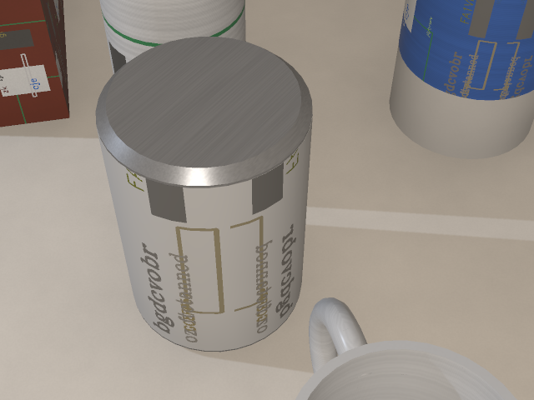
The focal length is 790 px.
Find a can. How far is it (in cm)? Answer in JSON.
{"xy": [209, 187], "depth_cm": 24.7}
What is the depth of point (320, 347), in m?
0.284
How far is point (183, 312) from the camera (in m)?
0.305
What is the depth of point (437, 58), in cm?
36.5
